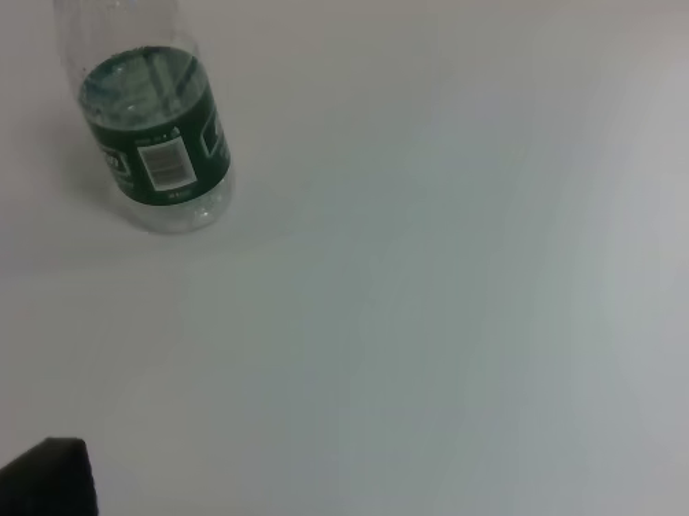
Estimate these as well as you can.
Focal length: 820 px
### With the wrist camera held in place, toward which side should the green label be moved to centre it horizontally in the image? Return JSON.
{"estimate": "right"}

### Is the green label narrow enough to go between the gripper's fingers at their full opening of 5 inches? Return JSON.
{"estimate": true}

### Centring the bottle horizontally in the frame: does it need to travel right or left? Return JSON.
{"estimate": "right"}

